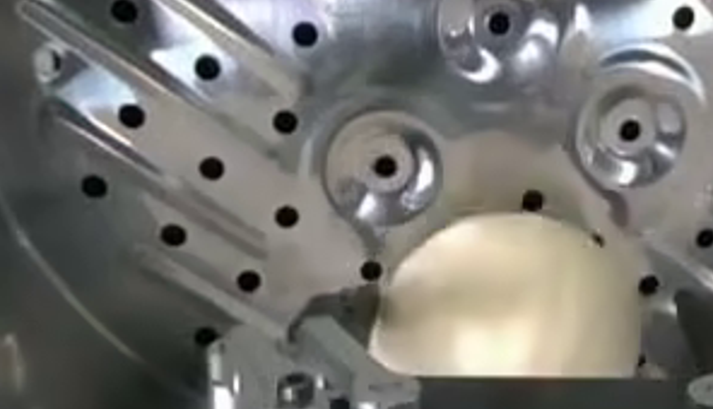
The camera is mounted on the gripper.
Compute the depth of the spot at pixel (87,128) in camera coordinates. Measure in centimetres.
Approx. 22.2 cm.

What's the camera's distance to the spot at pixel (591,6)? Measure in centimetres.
Approx. 21.0 cm.

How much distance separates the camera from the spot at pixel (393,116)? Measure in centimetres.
Approx. 22.2 cm.

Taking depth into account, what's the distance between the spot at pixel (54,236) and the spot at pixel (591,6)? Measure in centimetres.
Approx. 15.6 cm.

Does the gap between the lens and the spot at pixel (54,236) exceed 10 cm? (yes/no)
Yes.

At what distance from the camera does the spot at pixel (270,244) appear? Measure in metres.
Approx. 0.237 m.

